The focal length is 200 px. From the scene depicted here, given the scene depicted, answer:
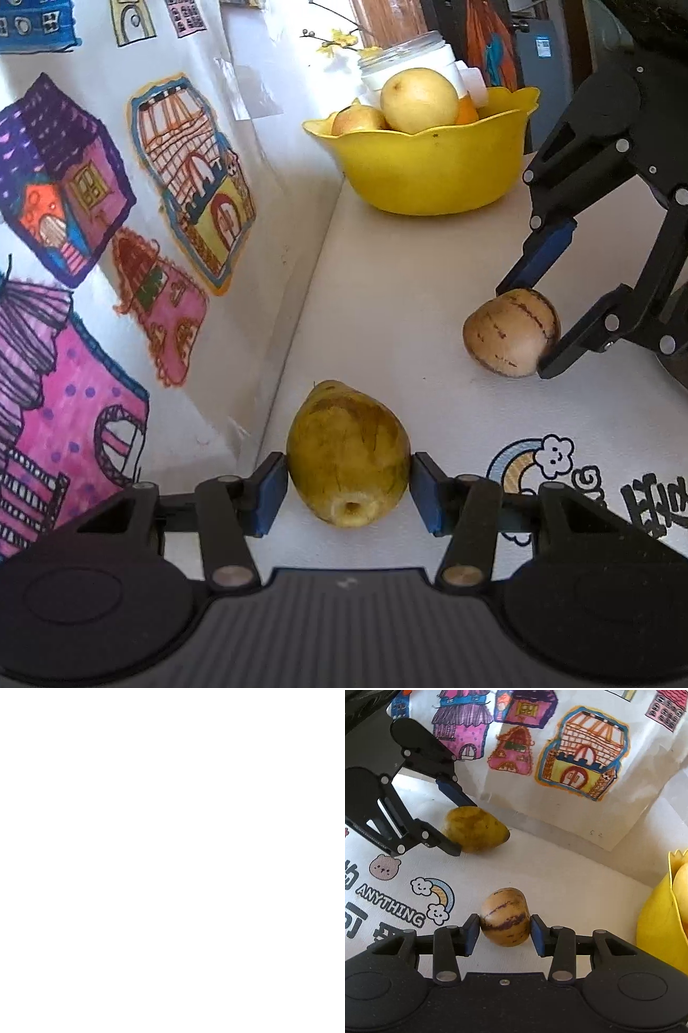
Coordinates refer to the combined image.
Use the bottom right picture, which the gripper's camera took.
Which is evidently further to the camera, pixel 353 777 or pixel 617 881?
pixel 617 881

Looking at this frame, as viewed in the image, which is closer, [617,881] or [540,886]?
[540,886]

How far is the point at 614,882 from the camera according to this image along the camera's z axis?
0.851ft

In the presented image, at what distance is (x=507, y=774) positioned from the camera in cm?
21.2

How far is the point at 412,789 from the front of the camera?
26.1 centimetres

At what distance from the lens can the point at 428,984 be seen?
4.7 cm

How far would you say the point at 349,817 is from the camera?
105 millimetres

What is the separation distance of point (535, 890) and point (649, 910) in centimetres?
13.9

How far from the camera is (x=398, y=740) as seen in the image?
13.6 cm

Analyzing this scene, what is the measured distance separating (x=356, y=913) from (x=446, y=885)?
10.4cm

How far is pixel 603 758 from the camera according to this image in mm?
171

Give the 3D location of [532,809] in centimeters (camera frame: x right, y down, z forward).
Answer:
(1.9, -6.5, 23.9)

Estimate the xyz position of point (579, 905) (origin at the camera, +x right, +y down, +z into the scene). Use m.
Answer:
(0.074, 0.051, 0.222)

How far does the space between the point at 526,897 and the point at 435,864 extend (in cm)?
10.7

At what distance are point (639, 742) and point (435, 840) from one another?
0.228 meters

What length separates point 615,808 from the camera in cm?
20.8

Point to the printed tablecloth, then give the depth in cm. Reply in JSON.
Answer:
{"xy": [378, 896], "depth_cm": 16.5}

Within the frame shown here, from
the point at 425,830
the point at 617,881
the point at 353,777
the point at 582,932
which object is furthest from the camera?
the point at 617,881
